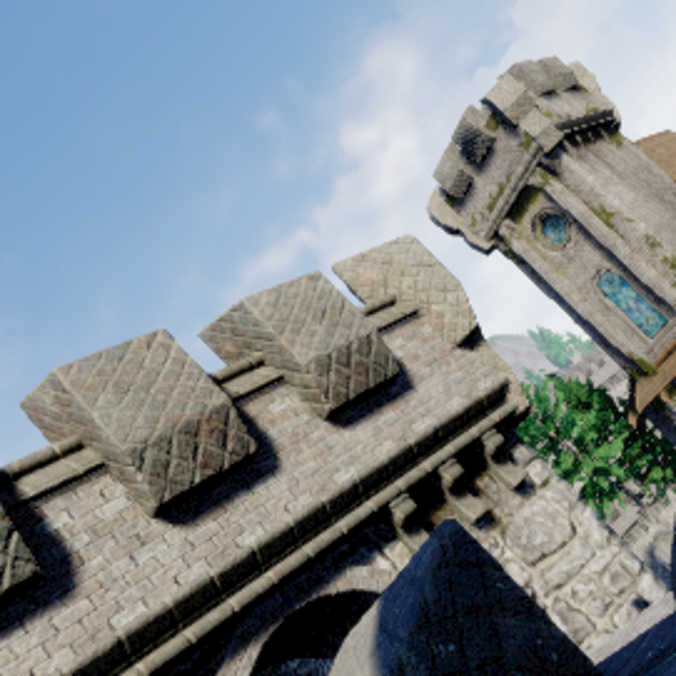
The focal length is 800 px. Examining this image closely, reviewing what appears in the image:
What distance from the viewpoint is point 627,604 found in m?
10.2

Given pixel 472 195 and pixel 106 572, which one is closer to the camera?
pixel 106 572

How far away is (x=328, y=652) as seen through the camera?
34.4ft

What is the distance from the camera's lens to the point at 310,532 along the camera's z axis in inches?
358

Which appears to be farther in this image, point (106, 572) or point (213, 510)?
point (213, 510)

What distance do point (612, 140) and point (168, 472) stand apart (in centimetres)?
3452

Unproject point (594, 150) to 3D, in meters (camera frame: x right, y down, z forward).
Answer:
(11.91, -8.46, 36.36)

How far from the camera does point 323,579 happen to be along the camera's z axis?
29.7 feet

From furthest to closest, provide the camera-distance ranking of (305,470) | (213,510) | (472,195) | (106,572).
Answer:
(472,195) → (305,470) → (213,510) → (106,572)

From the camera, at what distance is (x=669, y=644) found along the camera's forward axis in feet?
9.53

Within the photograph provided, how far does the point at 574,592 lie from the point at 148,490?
566cm

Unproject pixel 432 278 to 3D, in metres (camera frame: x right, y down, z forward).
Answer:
(1.49, -0.86, 12.17)

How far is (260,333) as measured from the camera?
1039 cm

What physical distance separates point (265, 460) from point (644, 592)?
18.6 feet

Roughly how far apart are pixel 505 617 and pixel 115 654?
561cm

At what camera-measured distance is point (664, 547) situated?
115ft

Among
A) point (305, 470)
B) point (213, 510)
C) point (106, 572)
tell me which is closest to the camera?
point (106, 572)

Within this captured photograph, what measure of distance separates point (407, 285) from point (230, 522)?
4987mm

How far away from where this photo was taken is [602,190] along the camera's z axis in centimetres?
3426

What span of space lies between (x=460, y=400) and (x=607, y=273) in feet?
86.7

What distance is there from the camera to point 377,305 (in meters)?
12.0

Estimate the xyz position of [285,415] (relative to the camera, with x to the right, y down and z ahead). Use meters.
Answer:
(-0.59, 1.00, 10.01)
